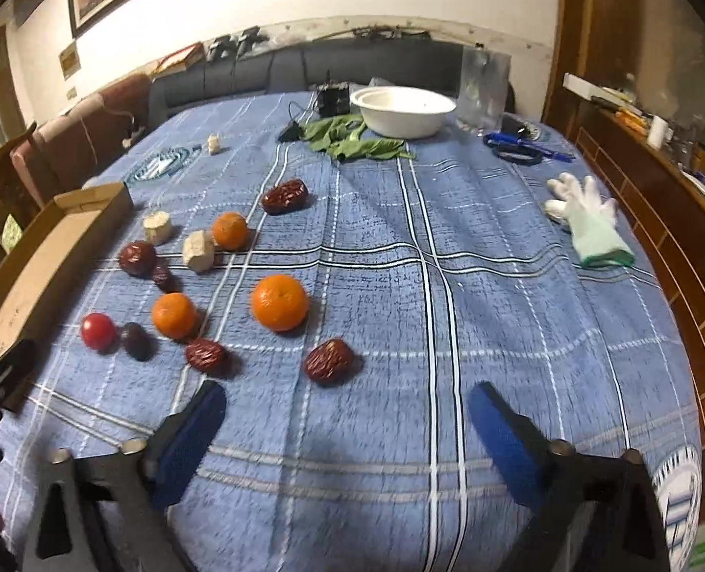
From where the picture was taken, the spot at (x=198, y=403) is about 3.4 inches away.
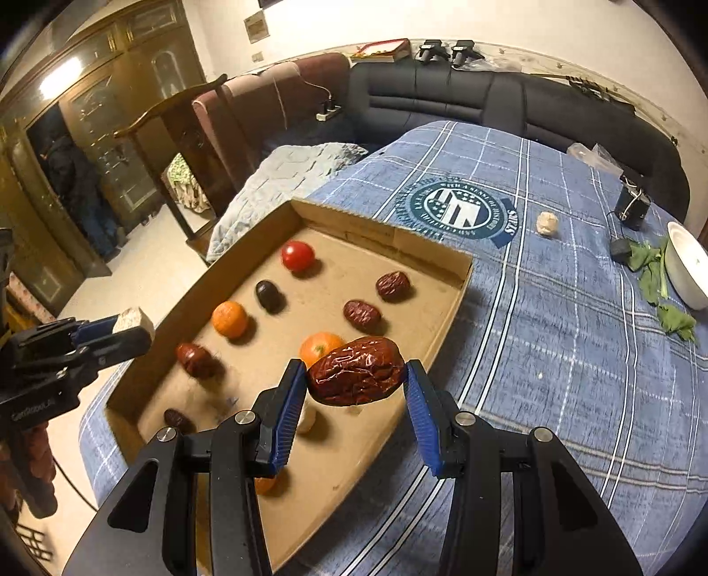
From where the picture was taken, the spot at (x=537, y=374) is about 6.6 inches away.
